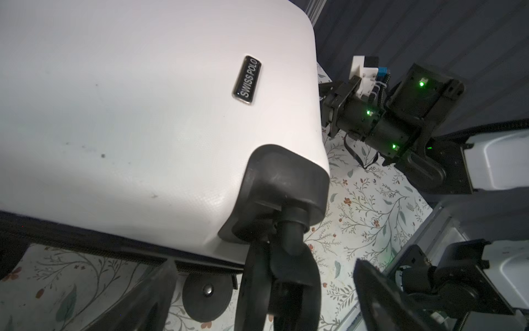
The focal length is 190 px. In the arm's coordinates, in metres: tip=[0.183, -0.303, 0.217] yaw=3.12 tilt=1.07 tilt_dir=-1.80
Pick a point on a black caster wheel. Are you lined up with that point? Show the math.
Black caster wheel: at (208, 290)
Spot straight below the gripper: (213, 285)
Gap right in the image ~ -0.006 m
Gap up in the image ~ -0.005 m
Image right, in the arm's axes = (cos(yaw), sin(yaw)) = (cos(3.12), sin(3.12)) = (-1.000, 0.022)
Image up, in the arm's axes = (-sin(yaw), cos(yaw)) = (-0.022, -1.000)
Move = gap right * image right + gap up * image up = -0.006 * (-1.000, 0.022) + (-0.005) * (-0.022, -1.000) = (0.006, 0.005) m
Goal = tip + move = (0.183, -0.303) + (0.006, 0.005) = (0.189, -0.298) m
Distance to move = sqrt(0.006**2 + 0.005**2) = 0.008 m
Lined up (within 0.02 m)? 0.008 < 0.02, so yes
